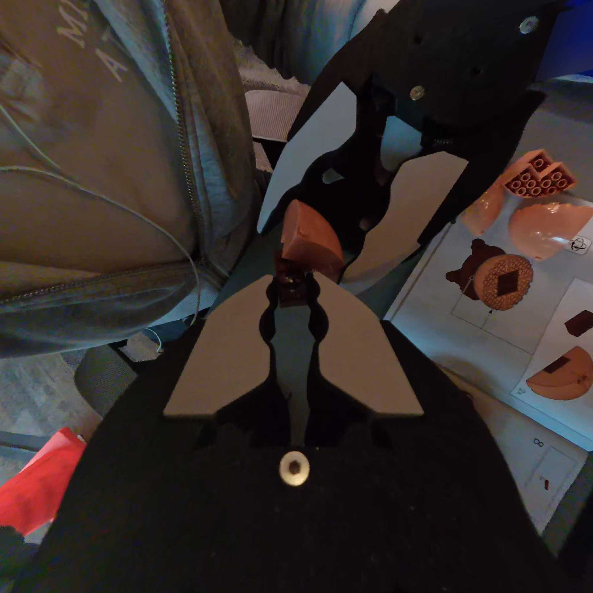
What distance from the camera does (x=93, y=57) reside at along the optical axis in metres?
0.15

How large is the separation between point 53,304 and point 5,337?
5.2cm

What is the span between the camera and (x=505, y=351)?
213mm

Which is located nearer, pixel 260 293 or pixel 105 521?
pixel 105 521

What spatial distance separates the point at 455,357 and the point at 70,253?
0.31 m

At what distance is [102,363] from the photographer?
42.3cm

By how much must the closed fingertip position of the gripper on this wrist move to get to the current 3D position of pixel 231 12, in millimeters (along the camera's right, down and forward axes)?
(-60, -254, 88)

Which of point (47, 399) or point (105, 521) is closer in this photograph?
point (105, 521)

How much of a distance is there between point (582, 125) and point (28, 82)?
0.43m

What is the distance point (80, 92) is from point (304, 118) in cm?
13.4

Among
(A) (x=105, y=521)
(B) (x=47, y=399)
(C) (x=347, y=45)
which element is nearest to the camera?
(A) (x=105, y=521)

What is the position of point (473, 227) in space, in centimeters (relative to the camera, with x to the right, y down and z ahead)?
(17.1, -6.7, 24.0)

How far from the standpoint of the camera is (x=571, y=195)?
0.749 ft

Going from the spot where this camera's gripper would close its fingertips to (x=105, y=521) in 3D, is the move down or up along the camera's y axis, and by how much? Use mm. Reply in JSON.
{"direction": "down", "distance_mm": 49}

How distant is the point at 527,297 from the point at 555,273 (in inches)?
1.27

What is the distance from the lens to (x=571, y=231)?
19.7 cm

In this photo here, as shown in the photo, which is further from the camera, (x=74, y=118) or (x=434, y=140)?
(x=74, y=118)

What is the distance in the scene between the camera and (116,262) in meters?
0.19

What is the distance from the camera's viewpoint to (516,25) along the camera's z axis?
10.0 cm

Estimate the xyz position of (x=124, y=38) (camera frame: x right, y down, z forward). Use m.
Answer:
(-0.100, -0.151, 0.146)

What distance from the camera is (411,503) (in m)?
0.04

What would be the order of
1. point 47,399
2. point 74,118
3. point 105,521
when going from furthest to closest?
point 47,399 → point 74,118 → point 105,521

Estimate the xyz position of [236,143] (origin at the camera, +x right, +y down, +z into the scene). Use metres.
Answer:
(-0.053, -0.135, 0.220)

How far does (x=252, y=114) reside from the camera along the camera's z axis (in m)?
0.45

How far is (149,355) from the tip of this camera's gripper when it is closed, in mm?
1135

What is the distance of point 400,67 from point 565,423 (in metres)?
0.27

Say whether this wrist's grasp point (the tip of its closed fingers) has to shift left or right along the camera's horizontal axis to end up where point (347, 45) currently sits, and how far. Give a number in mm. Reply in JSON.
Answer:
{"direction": "right", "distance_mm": 27}
